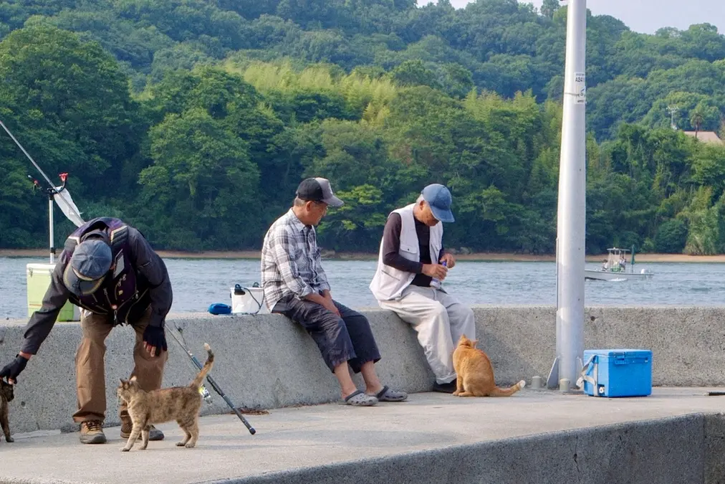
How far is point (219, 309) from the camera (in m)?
15.750
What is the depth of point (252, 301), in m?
16.000
